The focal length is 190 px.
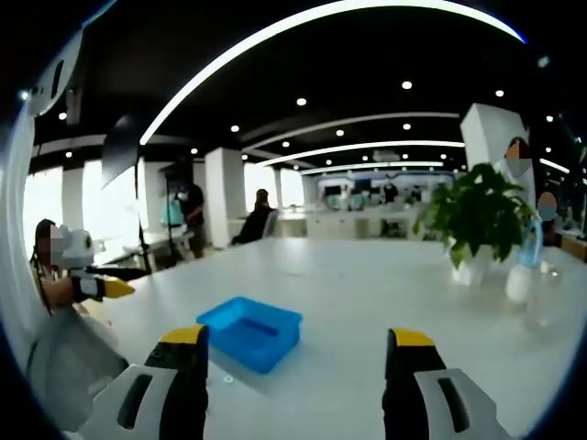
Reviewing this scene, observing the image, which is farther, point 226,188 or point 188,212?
point 226,188

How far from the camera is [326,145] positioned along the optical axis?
4537 mm

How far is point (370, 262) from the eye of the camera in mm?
707

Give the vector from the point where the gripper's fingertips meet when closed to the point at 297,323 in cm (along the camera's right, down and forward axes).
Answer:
(-0.1, 8.4, 17.0)

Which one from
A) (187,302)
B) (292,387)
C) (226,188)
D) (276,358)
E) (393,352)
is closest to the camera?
(393,352)

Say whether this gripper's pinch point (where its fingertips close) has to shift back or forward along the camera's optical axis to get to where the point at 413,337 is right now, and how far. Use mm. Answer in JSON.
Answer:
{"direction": "back", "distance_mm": 43}

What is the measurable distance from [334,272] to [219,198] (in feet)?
11.86

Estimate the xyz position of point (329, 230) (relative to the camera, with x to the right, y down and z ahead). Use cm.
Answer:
(48.4, -5.4, 276.2)

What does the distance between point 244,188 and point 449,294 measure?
4.17 metres

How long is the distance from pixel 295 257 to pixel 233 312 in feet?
1.70

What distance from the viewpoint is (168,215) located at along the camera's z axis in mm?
1680

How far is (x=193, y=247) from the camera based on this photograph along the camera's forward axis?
2.48 m

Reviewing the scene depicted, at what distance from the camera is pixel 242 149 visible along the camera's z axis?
13.018ft

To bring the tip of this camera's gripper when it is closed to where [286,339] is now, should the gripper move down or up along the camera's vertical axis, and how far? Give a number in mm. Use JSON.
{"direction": "down", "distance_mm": 103}

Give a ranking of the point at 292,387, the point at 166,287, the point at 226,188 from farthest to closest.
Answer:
the point at 226,188
the point at 166,287
the point at 292,387

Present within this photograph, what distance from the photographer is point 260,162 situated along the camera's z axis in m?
4.76

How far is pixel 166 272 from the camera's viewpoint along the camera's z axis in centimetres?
72.2

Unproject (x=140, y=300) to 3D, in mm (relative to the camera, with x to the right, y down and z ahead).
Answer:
(-493, 210, 447)

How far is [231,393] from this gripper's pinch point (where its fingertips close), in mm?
198

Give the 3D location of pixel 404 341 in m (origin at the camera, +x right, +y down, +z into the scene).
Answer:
(0.058, 0.057, 0.081)

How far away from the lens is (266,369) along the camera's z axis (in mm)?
234

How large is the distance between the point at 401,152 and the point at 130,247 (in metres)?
5.58

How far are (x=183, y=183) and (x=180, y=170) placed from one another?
0.15 m

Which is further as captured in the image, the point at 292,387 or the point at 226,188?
the point at 226,188

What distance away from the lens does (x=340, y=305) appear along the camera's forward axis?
1.411 feet

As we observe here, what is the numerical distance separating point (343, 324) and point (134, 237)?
957mm
